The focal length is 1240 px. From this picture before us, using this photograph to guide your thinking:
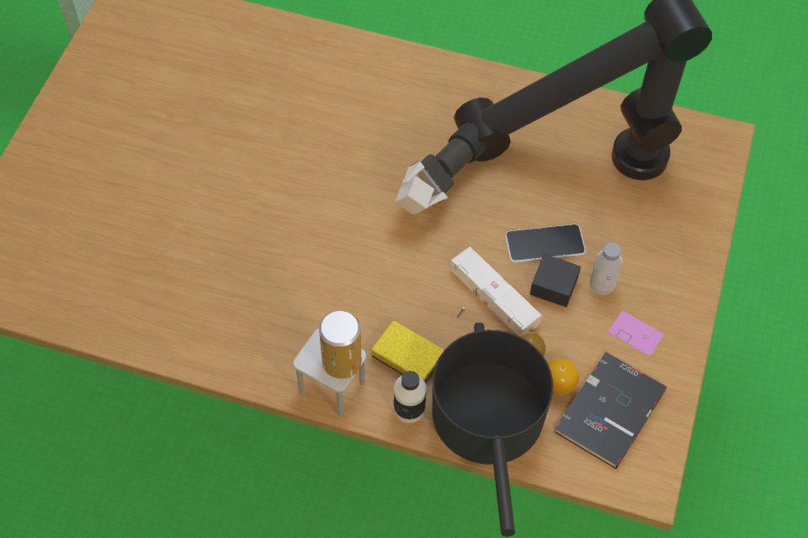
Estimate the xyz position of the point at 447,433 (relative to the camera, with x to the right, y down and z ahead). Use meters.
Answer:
(0.072, 0.274, 2.065)

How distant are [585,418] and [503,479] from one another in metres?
0.250

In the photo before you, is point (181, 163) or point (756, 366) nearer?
point (181, 163)

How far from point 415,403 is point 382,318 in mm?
226

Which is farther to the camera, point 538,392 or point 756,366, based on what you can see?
point 756,366

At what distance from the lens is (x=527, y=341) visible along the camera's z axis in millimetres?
2090

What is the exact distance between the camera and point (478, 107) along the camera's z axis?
2.386 meters

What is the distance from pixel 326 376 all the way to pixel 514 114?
63.1 cm

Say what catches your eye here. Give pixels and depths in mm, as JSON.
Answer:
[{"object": "bottle", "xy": [606, 269], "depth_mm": 2202}, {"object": "can", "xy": [340, 344], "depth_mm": 1955}]

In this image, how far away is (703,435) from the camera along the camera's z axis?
117.59 inches

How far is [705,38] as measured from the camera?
82.36 inches

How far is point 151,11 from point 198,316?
75.7cm

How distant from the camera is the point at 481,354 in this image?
216.5cm

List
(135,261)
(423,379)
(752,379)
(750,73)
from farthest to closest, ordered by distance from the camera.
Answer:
1. (750,73)
2. (752,379)
3. (135,261)
4. (423,379)

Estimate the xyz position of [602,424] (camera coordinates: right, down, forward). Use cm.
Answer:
(33.9, 26.5, 212.1)

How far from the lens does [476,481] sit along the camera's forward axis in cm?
292.0

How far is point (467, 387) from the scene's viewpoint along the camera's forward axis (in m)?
2.167

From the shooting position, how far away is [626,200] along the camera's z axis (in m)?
2.384
